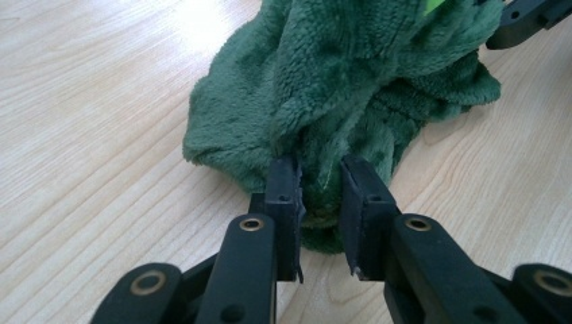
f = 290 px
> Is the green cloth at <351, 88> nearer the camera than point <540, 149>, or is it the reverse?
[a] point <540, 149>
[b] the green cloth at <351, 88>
[b]
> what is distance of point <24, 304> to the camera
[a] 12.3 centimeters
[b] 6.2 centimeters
[a]
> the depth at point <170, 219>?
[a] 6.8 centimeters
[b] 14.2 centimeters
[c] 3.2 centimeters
[b]
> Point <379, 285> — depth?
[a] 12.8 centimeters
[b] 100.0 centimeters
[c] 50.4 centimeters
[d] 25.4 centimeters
[a]
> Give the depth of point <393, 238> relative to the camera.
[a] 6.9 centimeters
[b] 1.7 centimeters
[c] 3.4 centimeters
[a]
